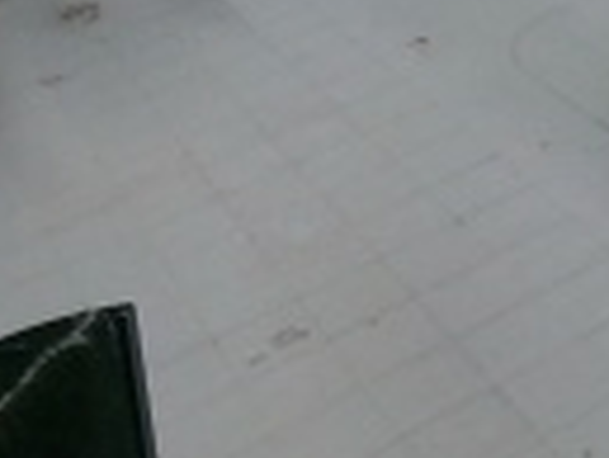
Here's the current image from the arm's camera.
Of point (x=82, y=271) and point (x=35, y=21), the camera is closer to point (x=82, y=271).
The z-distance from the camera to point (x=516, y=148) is 29.4cm.
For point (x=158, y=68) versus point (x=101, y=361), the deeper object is point (x=158, y=68).
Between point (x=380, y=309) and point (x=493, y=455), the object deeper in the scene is point (x=380, y=309).
